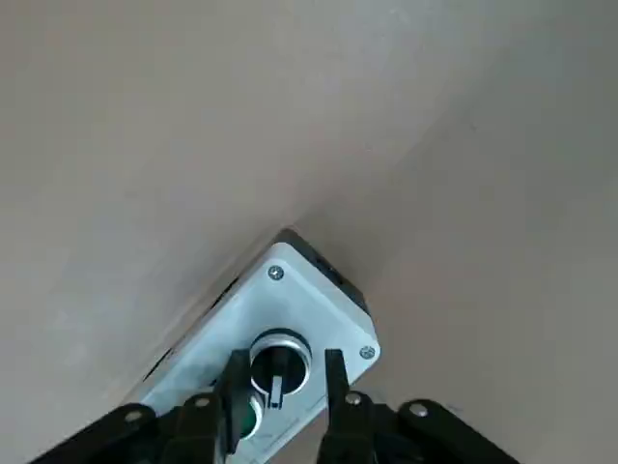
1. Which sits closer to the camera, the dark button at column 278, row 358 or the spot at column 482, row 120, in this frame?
dark button at column 278, row 358
